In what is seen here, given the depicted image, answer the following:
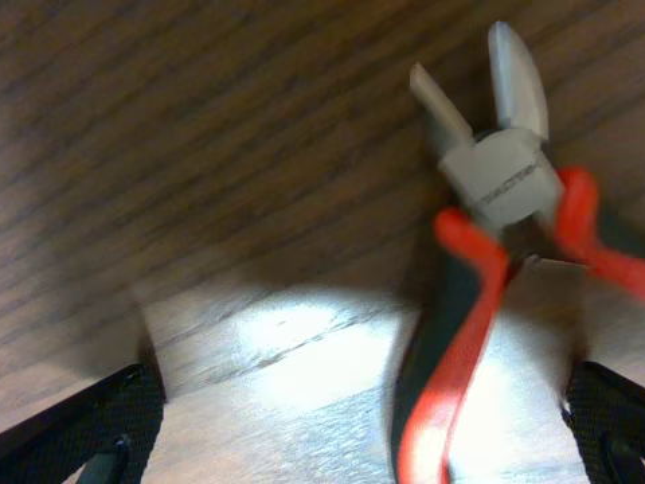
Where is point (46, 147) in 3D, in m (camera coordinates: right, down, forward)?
(-0.048, -0.017, 0.080)

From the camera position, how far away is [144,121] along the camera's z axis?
7.7cm

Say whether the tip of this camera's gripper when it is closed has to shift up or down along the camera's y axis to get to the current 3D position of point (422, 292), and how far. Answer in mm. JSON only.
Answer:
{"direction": "up", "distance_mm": 24}

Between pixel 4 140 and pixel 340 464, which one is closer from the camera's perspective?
pixel 4 140

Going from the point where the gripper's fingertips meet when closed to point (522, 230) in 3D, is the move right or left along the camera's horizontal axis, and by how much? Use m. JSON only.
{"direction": "right", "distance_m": 0.027}

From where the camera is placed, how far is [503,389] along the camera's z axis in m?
0.095

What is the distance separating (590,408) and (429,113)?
0.067m

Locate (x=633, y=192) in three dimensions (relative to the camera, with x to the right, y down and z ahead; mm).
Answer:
(57, -9, 75)

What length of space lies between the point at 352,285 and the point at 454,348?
0.023 meters

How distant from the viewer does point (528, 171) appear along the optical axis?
65 millimetres

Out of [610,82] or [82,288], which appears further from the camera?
[82,288]

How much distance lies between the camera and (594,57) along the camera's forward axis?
0.067m

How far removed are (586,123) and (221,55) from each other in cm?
6.2

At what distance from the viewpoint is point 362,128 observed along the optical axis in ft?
0.244

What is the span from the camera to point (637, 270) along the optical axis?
6.8 cm

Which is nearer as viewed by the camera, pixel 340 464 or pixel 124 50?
pixel 124 50

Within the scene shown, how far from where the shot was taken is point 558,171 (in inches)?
2.72

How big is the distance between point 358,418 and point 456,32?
0.082 m

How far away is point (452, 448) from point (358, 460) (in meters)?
0.023

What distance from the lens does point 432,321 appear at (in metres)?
0.083

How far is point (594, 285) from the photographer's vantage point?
0.271ft

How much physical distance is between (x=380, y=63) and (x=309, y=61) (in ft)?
0.038

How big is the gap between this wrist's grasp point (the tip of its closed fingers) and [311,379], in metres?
0.011

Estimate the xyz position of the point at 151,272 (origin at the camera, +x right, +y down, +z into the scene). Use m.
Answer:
(-0.034, 0.006, 0.089)

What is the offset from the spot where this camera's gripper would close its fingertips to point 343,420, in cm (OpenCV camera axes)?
(-0.2, 0.7, 0.6)
